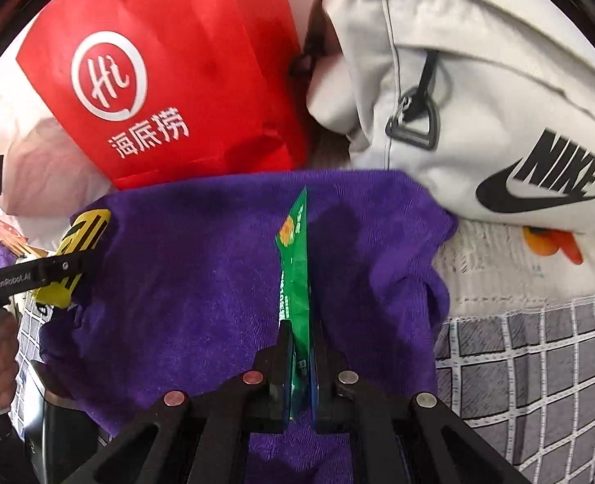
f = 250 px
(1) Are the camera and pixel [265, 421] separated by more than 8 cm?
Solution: no
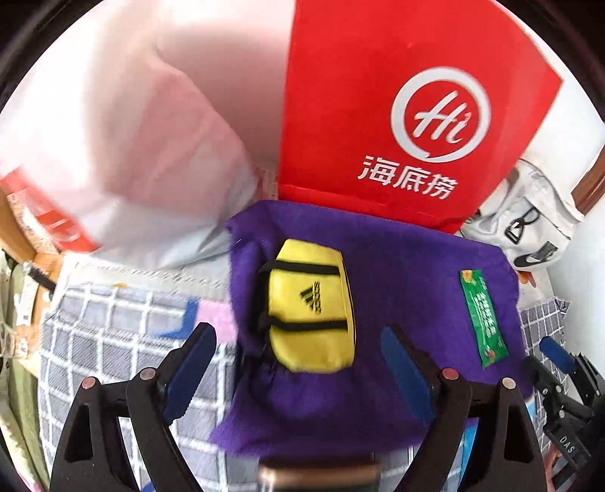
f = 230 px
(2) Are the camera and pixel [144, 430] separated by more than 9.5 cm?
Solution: no
